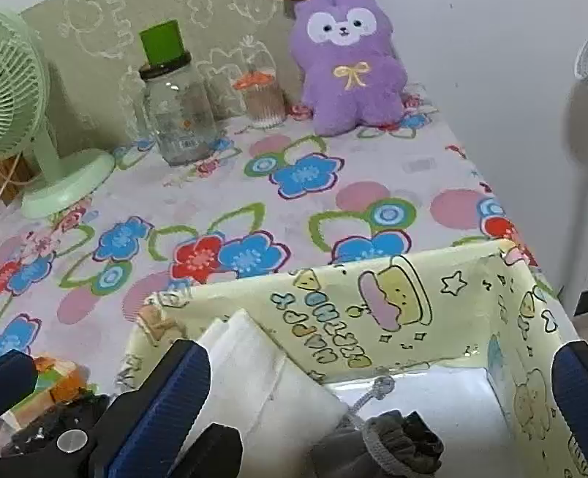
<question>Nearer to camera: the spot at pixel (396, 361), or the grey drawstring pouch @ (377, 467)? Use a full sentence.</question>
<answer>Comparing the spot at pixel (396, 361) and the grey drawstring pouch @ (377, 467), the smaller distance from the camera belongs to the grey drawstring pouch @ (377, 467).</answer>
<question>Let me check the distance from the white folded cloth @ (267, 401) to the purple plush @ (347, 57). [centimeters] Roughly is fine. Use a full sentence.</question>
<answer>The actual distance between the white folded cloth @ (267, 401) and the purple plush @ (347, 57) is close to 44 cm.</answer>
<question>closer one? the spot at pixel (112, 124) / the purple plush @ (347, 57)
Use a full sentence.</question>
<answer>Of the two, the spot at pixel (112, 124) and the purple plush @ (347, 57), the one nearest the camera is the purple plush @ (347, 57).</answer>
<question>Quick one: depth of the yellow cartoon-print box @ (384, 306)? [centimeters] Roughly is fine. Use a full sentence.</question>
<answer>The distance from the camera to the yellow cartoon-print box @ (384, 306) is 22 cm.</answer>
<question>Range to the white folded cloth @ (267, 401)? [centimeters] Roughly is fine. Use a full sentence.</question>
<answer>Along the camera's viewing axis, the white folded cloth @ (267, 401) is 21 cm out.</answer>
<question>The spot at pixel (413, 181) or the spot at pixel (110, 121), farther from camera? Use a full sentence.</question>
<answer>Of the spot at pixel (413, 181) and the spot at pixel (110, 121), the more remote from the camera is the spot at pixel (110, 121).</answer>
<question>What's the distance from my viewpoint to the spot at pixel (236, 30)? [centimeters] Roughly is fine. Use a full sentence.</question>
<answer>The camera is separated from the spot at pixel (236, 30) by 62 cm.</answer>
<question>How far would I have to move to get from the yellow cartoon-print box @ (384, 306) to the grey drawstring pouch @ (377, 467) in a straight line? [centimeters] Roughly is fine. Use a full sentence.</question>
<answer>The yellow cartoon-print box @ (384, 306) and the grey drawstring pouch @ (377, 467) sit about 8 cm from each other.</answer>
